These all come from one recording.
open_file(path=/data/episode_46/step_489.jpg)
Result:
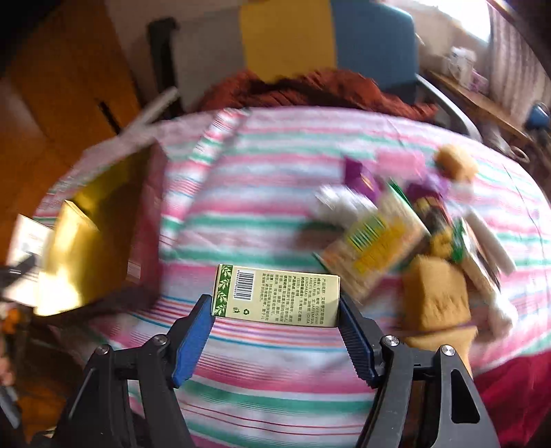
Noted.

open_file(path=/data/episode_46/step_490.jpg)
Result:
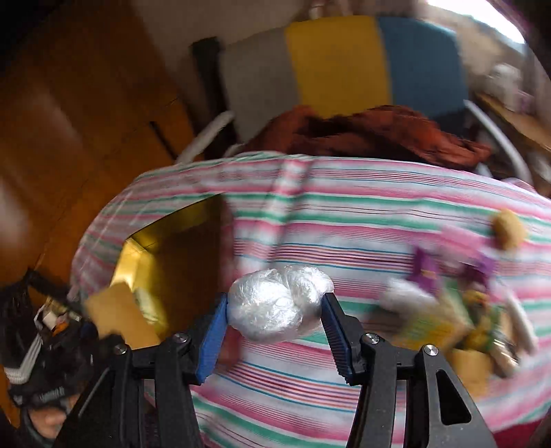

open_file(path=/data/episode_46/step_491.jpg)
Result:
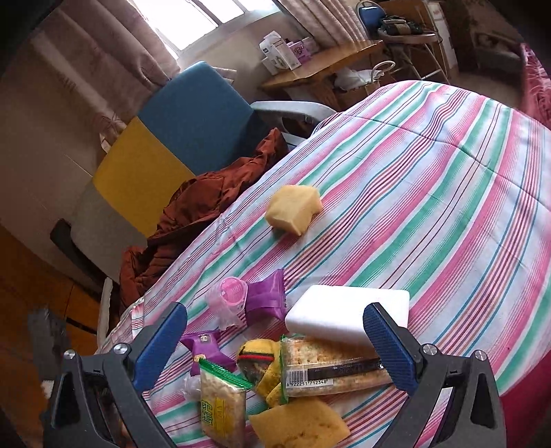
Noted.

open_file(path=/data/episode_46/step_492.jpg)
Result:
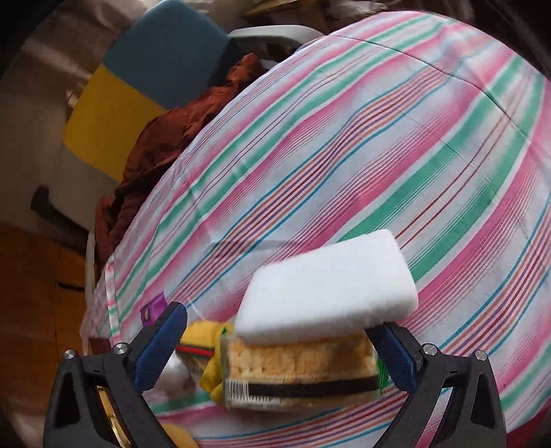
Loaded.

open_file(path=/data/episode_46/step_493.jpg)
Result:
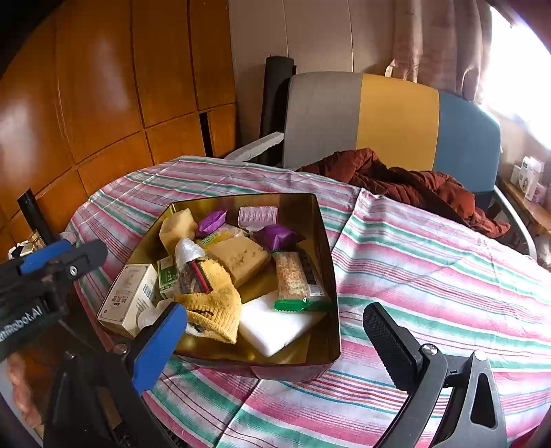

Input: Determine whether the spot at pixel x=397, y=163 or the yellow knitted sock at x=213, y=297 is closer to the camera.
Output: yellow knitted sock at x=213, y=297
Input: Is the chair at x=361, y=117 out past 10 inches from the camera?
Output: Yep.
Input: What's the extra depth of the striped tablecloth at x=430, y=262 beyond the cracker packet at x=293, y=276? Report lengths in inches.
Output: 2.1
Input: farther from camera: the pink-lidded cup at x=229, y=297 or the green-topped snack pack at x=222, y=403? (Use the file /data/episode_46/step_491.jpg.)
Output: pink-lidded cup
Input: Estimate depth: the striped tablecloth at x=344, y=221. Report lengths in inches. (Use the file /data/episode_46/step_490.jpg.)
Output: 12.5
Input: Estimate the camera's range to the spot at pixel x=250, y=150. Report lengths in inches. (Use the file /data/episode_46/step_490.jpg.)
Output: 23.3
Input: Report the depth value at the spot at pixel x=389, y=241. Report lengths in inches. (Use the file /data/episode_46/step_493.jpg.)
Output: 12.9
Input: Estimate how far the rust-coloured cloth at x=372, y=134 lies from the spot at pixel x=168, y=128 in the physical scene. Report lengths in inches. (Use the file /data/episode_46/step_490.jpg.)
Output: 48.0
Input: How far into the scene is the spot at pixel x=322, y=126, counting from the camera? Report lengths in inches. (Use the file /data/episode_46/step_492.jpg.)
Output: 6.9
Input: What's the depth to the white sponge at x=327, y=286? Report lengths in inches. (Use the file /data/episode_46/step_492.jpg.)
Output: 4.1
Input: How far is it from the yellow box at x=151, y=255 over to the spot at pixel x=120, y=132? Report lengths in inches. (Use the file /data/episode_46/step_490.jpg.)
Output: 36.1
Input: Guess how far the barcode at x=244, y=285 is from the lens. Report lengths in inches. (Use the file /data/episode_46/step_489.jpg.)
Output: 4.3
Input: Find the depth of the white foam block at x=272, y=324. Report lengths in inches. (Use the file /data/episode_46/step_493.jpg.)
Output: 7.3
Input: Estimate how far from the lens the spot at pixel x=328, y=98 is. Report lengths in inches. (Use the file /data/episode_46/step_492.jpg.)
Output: 7.1
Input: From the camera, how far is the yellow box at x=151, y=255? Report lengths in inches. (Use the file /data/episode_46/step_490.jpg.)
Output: 16.5
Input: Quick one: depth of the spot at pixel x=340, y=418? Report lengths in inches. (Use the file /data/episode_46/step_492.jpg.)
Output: 4.1
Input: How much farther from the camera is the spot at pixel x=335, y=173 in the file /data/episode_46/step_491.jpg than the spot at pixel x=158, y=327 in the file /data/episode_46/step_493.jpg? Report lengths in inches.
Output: 8.6
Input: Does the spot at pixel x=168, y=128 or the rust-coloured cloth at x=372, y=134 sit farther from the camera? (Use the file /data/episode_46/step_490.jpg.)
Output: spot at pixel x=168, y=128
